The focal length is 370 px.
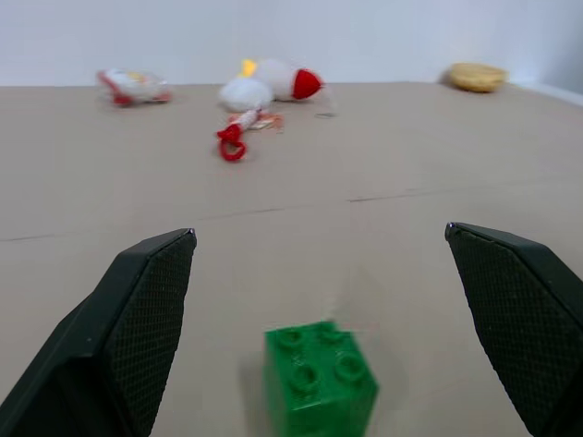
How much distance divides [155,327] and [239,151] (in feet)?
0.973

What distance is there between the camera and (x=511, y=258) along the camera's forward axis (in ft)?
0.245

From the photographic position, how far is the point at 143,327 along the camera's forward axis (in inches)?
2.67

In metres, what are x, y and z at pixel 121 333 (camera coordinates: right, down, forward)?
(-0.028, 0.019, 0.060)

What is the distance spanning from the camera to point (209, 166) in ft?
1.148

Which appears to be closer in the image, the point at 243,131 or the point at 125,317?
the point at 125,317

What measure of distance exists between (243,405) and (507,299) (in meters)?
0.117

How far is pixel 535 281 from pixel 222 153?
326 mm

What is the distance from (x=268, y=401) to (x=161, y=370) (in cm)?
9.0

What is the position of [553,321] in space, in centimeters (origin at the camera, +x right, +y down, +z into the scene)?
(4.6, 1.8, 6.2)

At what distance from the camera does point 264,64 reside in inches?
20.12

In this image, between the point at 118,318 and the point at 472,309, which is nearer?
the point at 118,318

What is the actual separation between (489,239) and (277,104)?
1.606 feet

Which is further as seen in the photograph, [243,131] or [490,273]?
[243,131]

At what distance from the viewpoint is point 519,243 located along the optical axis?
0.254 feet

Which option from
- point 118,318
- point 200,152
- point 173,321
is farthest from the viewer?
point 200,152

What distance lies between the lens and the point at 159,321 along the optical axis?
0.075 metres

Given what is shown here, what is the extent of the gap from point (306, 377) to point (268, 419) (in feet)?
0.121

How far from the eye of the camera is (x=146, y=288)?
6.9 cm

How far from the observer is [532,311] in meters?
0.068

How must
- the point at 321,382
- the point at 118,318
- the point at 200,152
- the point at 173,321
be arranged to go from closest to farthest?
the point at 118,318, the point at 173,321, the point at 321,382, the point at 200,152

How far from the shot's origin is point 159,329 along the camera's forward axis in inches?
2.95

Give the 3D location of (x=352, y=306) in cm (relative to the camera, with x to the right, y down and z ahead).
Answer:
(3.3, 4.8, 19.8)
